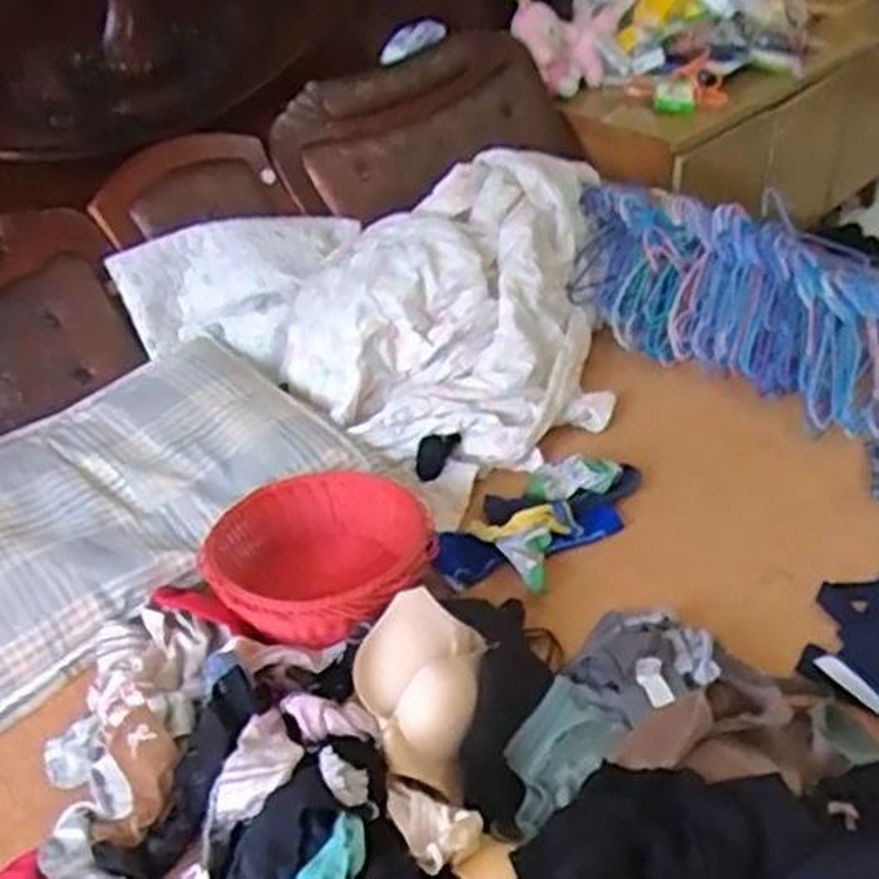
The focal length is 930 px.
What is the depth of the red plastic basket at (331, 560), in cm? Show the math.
Endpoints: (199, 558), (431, 558)
Real size ≈ 30.0 cm
Size in the image = 431 − 199 = 232 px
Depth = focal length × real size / size in the image = 930 × 30.0 / 232 = 120.3 cm
